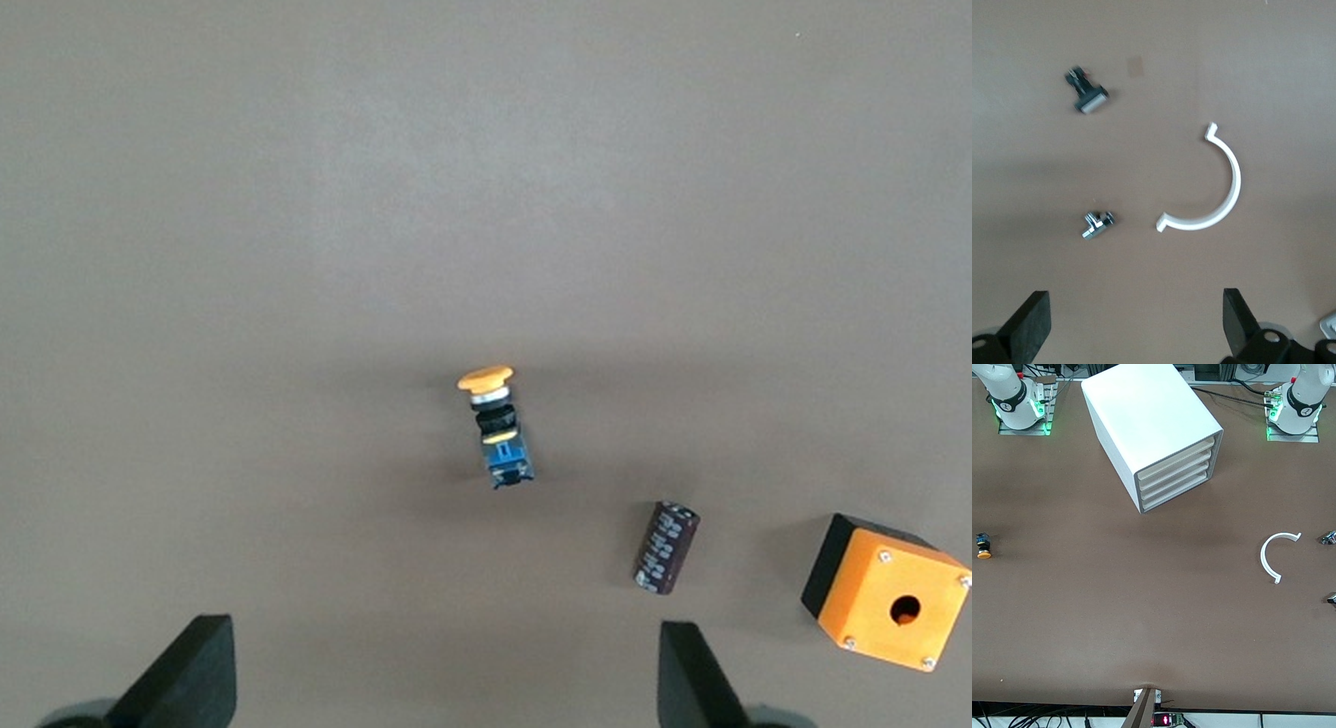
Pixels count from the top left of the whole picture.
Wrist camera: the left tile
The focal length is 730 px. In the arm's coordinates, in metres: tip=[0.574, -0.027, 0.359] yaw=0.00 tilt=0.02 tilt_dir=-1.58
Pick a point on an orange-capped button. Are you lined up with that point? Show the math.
Orange-capped button: pixel (497, 423)
Spot straight below the gripper: (480, 394)
Gap right in the image: about 0.011 m
Gap up in the image: about -0.020 m
Image right, in the arm's axes = (cos(yaw), sin(yaw)) = (cos(0.00), sin(0.00)) = (1.000, 0.000)
Image up, in the arm's axes = (-sin(yaw), cos(yaw)) = (0.000, 1.000)
Move = gap right * image right + gap up * image up = 0.011 * (1.000, 0.000) + (-0.020) * (0.000, 1.000) = (0.011, -0.020) m
Goal = tip + move = (0.574, -0.027) + (0.011, -0.020) = (0.585, -0.047) m
Length of the move = sqrt(0.011^2 + (-0.020)^2) = 0.023 m
Lined up (within 0.02 m)? 0.023 >= 0.02, so no
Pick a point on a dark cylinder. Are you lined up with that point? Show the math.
Dark cylinder: pixel (670, 544)
Spot straight below the gripper: (480, 394)
Gap right in the image: about 0.132 m
Gap up in the image: about -0.110 m
Image right, in the arm's axes = (cos(yaw), sin(yaw)) = (cos(0.00), sin(0.00)) = (1.000, 0.000)
Image up, in the arm's axes = (-sin(yaw), cos(yaw)) = (0.000, 1.000)
Move = gap right * image right + gap up * image up = 0.132 * (1.000, 0.000) + (-0.110) * (0.000, 1.000) = (0.132, -0.110) m
Goal = tip + move = (0.574, -0.027) + (0.132, -0.110) = (0.706, -0.137) m
Length of the move = sqrt(0.132^2 + (-0.110)^2) = 0.172 m
Lined up (within 0.02 m)? 0.172 >= 0.02, so no
